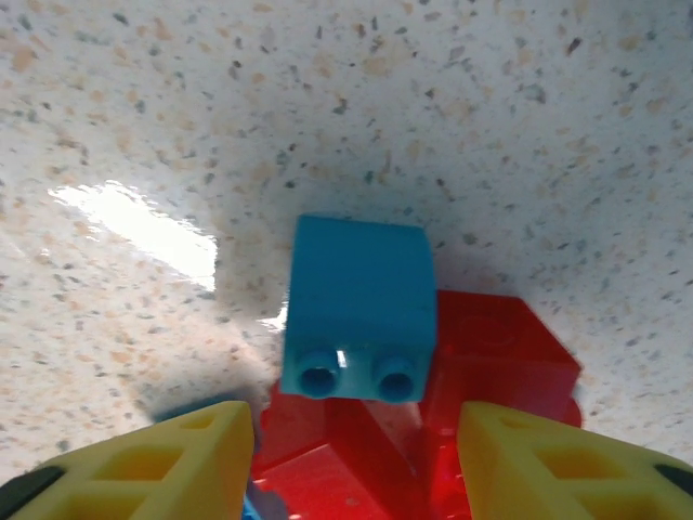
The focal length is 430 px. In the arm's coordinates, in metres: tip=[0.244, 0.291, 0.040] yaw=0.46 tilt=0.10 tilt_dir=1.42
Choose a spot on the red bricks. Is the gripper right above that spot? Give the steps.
Red bricks: at (500, 363)
Going straight down, the gripper lands at: (347, 347)
Offset right in the picture ≈ 0.031 m
Offset up in the picture ≈ 0.015 m (measured in the arm's xy plane; from this camera angle, the point appears below the landing spot)
Picture right, in the arm's axes = (cos(yaw), sin(yaw)) = (cos(0.46), sin(0.46)) = (0.896, 0.444)
Picture up, in the arm's axes = (-sin(yaw), cos(yaw)) = (-0.444, 0.896)
Move = offset right · picture right + offset up · picture up = 0.031 · (0.896, 0.444) + 0.015 · (-0.444, 0.896) = (0.021, 0.027) m
Goal = tip + move = (0.244, 0.291) + (0.021, 0.027) = (0.265, 0.318) m
Length of the move = √(0.021² + 0.027²) = 0.034 m
Lined up (within 0.02 m)? 0.034 ≥ 0.02, so no
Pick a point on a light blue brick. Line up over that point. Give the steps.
Light blue brick: at (363, 308)
Going straight down, the gripper lands at: (347, 347)
Offset right in the picture ≈ 0.003 m
Offset up in the picture ≈ 0.026 m
Picture right, in the arm's axes = (cos(yaw), sin(yaw)) = (cos(0.46), sin(0.46)) = (0.896, 0.444)
Picture up, in the arm's axes = (-sin(yaw), cos(yaw)) = (-0.444, 0.896)
Move = offset right · picture right + offset up · picture up = 0.003 · (0.896, 0.444) + 0.026 · (-0.444, 0.896) = (-0.009, 0.025) m
Goal = tip + move = (0.244, 0.291) + (-0.009, 0.025) = (0.235, 0.316) m
Length of the move = √((-0.009)² + 0.025²) = 0.027 m
Lined up before moving (within 0.02 m)? 0.027 ≥ 0.02, so no
